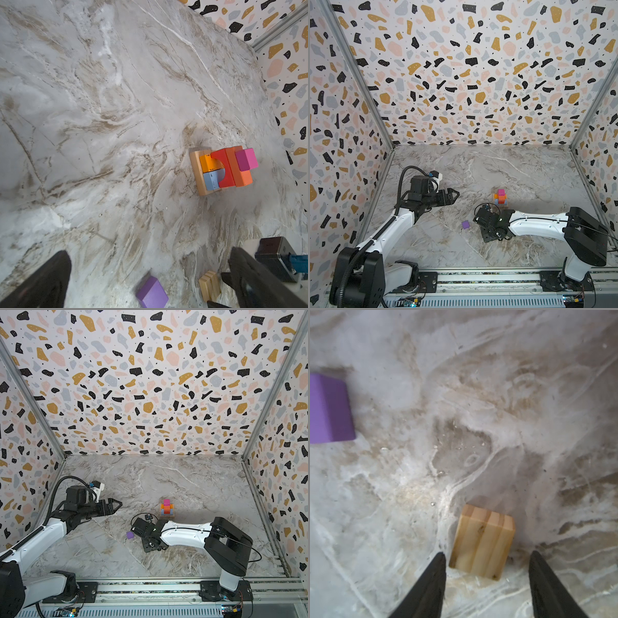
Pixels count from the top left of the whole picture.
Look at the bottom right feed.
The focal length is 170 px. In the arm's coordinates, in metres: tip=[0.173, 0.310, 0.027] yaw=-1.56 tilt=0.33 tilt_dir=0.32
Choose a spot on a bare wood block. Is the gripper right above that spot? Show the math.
Bare wood block: at (483, 540)
Where the gripper would land: (486, 561)
Offset right in the picture ≈ -0.001 m
Offset up in the picture ≈ 0.013 m
Picture right, in the arm's axes = (cos(yaw), sin(yaw)) = (cos(-1.56), sin(-1.56)) = (0.011, -1.000)
Picture up, in the arm's axes = (-sin(yaw), cos(yaw)) = (1.000, 0.011)
Move = offset right · picture right + offset up · picture up = -0.001 · (0.011, -1.000) + 0.013 · (1.000, 0.011) = (0.013, 0.001) m
New position = tip + move = (0.173, 0.310) + (0.013, 0.001) = (0.186, 0.311) m
Distance to move = √(0.013² + 0.001²) = 0.013 m
Lined up (within 0.02 m)? 0.013 < 0.02, so yes
